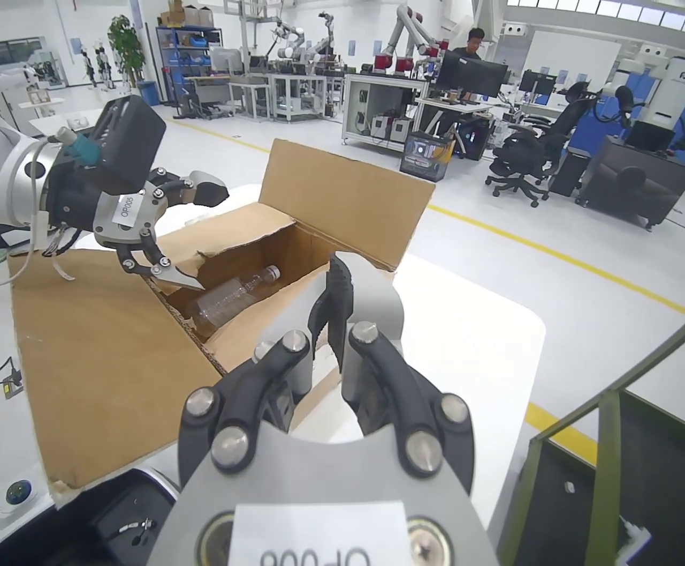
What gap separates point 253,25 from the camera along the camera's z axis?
4.646m

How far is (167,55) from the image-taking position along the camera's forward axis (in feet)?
15.354

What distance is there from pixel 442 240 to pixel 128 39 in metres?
7.254

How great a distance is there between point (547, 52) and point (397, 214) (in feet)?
22.791

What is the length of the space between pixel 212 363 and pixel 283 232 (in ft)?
0.950

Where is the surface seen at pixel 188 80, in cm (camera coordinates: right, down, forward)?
(-258.7, -350.3, 441.0)

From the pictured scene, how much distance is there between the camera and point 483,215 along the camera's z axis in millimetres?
2247

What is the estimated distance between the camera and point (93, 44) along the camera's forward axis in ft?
15.724

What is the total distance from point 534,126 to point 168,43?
21.119 feet

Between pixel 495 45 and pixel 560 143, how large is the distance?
4.465m

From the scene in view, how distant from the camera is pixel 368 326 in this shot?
8.8 centimetres

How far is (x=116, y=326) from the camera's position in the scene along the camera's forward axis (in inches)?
8.90

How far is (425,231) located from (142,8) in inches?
267.49

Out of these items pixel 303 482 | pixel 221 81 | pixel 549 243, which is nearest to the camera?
pixel 303 482

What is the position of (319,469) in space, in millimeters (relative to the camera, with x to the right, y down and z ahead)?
(-3, 42, 55)

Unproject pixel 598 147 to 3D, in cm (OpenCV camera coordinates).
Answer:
(285.0, -137.3, 247.6)

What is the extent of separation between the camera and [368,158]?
3184 millimetres

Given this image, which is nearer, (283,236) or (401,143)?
(283,236)

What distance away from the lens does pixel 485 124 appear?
10.974ft

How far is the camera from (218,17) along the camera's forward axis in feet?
16.001

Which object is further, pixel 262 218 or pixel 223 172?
pixel 223 172

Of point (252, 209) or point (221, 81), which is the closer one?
point (252, 209)

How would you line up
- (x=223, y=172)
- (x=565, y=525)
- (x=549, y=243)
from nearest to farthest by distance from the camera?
(x=565, y=525) → (x=549, y=243) → (x=223, y=172)
